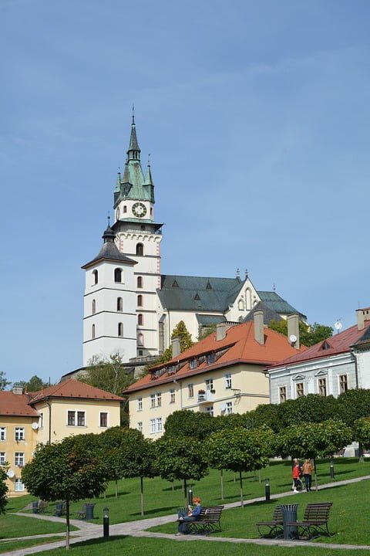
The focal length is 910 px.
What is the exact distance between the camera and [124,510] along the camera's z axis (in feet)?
134

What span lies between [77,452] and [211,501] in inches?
405

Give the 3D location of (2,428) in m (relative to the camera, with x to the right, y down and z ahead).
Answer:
(-14.97, 12.31, 74.56)

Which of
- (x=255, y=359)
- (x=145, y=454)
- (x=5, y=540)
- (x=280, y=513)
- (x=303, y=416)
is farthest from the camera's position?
(x=255, y=359)

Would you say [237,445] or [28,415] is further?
[28,415]

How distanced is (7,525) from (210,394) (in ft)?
109

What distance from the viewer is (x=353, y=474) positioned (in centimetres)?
4072

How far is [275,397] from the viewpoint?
6475cm

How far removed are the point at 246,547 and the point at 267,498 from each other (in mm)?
11789

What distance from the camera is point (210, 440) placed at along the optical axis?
37875 millimetres

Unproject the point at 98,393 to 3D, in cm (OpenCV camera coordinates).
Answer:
(-739, 982, 7738)

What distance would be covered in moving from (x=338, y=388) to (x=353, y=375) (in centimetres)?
172

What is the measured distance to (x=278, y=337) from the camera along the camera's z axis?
7375 cm

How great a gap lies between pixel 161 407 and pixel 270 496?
4270 cm

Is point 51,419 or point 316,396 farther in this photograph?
point 51,419

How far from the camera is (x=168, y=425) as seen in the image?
64688 mm

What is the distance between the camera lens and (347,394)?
51.5m

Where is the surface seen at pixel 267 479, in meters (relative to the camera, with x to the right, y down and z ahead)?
(3.56, 8.75, 39.41)

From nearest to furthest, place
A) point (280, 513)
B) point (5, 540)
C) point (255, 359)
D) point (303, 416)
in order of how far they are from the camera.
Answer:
point (280, 513), point (5, 540), point (303, 416), point (255, 359)

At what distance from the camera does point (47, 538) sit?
3250cm

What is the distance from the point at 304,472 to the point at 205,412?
109 feet

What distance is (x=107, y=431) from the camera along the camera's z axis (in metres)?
65.1

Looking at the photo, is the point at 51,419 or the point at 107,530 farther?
the point at 51,419
